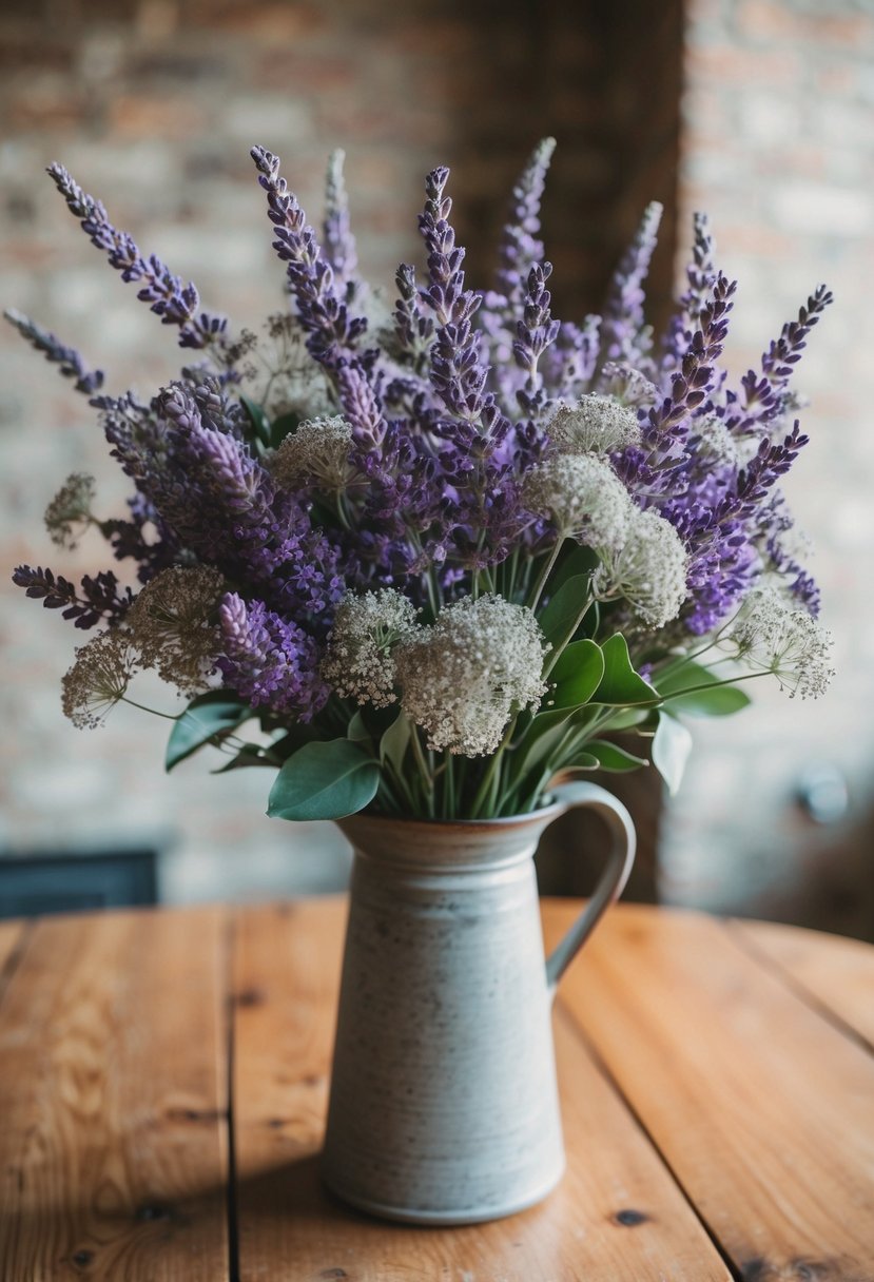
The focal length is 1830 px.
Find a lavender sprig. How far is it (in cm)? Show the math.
Position in the image: (307, 271)
Opposite edges: (257, 148), (343, 361)
Size in pixels = sqrt((343 - 257)**2 + (361 - 148)**2) = 230 px
Real size ~ 11.9 cm
Depth = focal length * real size / size in pixels = 1830 * 11.9 / 230 = 94.7 cm
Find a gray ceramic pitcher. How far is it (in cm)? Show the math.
Position in the image: (453, 1014)
Opposite edges: (420, 1222), (485, 822)
Size in pixels = sqrt((485 - 420)**2 + (1222 - 822)**2) = 405 px
Real size ~ 23.0 cm
Depth = focal length * real size / size in pixels = 1830 * 23.0 / 405 = 103.9 cm
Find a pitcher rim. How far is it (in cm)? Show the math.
Position in the image: (463, 823)
Opposite edges: (334, 820), (565, 808)
Size in pixels = sqrt((565 - 334)**2 + (820 - 808)**2) = 231 px
Real size ~ 12.9 cm
Depth = focal length * real size / size in pixels = 1830 * 12.9 / 231 = 102.2 cm
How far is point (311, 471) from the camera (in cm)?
95.6
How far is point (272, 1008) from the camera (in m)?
1.381
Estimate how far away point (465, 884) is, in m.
1.026
